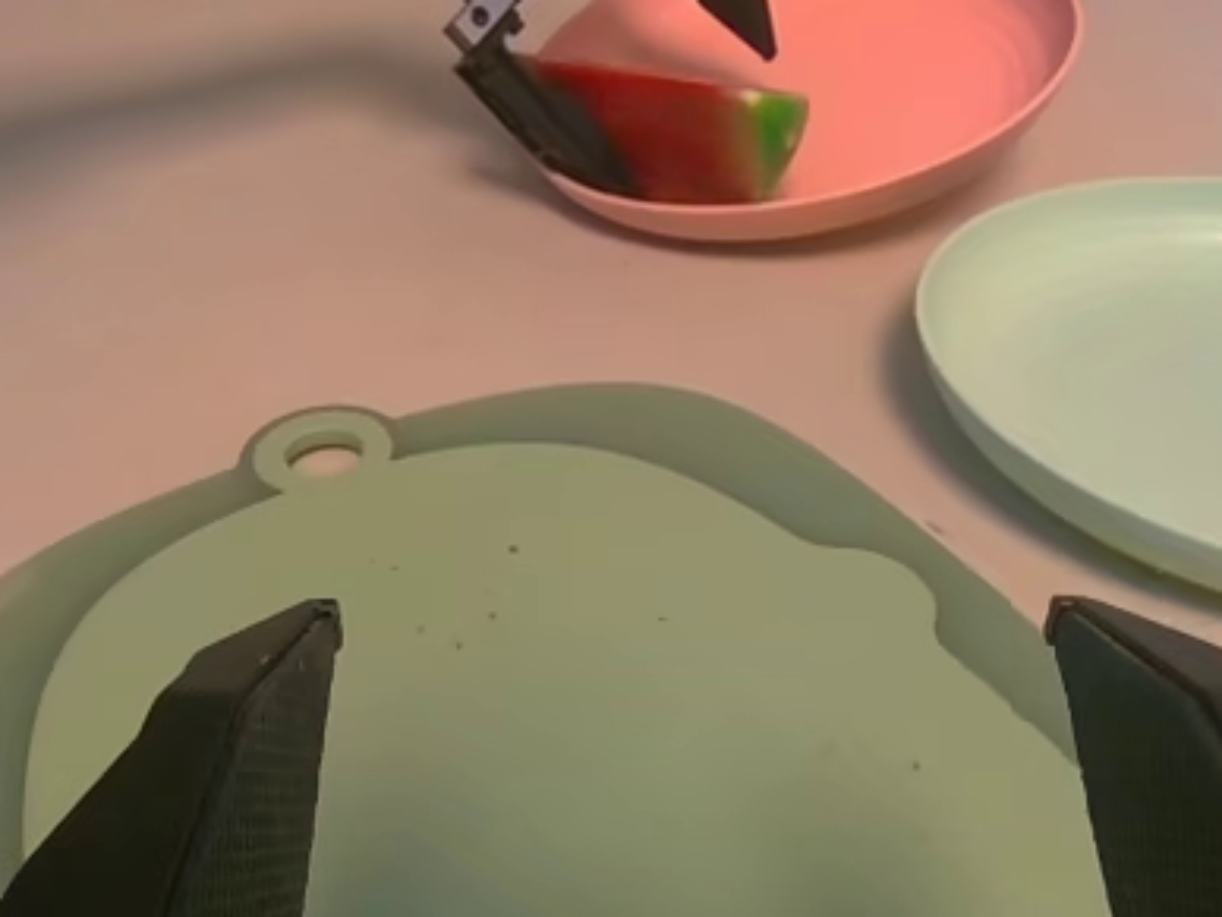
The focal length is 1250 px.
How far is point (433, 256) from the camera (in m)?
0.375
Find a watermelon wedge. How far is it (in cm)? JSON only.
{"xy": [703, 143], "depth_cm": 37.6}
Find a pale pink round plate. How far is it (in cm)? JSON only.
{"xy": [927, 36], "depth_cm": 45.0}
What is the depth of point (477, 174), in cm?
41.7
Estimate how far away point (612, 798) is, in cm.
21.8
